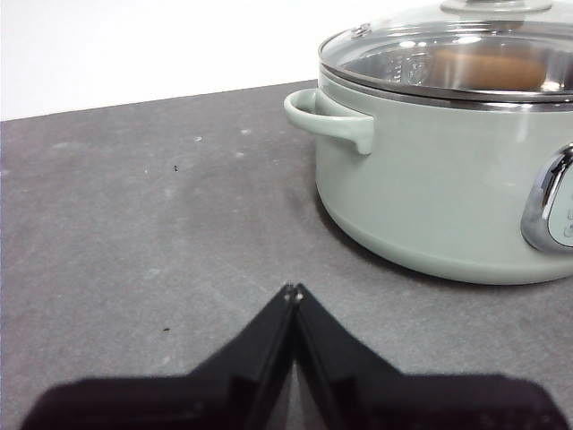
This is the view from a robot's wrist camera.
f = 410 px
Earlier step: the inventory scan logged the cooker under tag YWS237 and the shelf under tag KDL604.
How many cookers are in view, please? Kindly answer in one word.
One
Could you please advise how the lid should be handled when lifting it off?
Gently, by its top knob.
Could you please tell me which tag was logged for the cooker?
The cooker was logged under tag YWS237.
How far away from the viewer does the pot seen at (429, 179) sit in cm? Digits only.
23.6
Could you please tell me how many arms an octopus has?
An octopus has eight arms.
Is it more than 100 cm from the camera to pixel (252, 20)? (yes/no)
no
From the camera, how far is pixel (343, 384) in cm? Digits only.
6.6
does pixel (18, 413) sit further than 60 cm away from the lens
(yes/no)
no
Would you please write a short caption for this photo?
A pale green electric cooker with a clear lid sits on a dark grey surface in front of the gripper.
